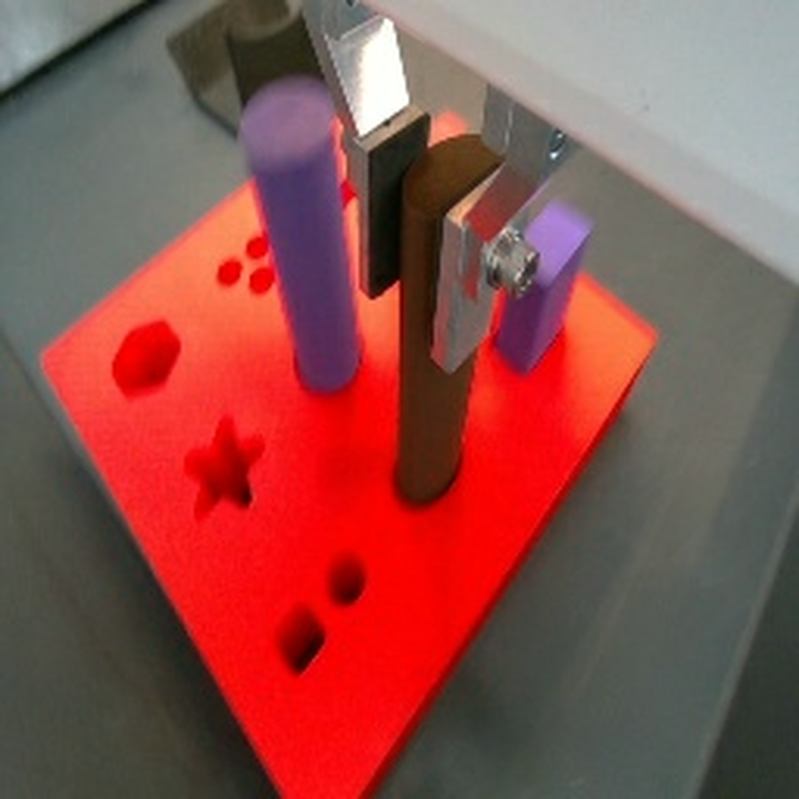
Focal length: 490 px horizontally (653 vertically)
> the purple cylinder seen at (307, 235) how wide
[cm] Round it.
3 cm
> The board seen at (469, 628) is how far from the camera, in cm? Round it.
19 cm.
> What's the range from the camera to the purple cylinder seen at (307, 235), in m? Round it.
Close to 0.17 m.
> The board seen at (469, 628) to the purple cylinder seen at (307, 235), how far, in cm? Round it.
Roughly 13 cm in a straight line.
